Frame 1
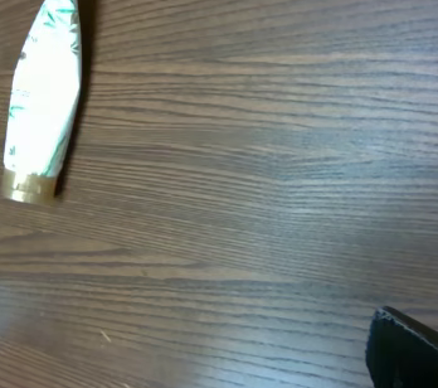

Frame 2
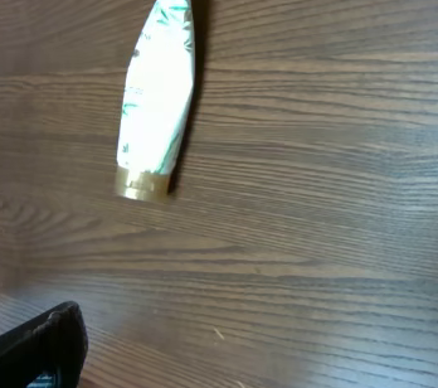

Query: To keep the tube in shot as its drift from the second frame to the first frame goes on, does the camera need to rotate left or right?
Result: Left
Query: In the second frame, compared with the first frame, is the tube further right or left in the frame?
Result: Right
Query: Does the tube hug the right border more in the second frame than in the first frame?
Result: Yes
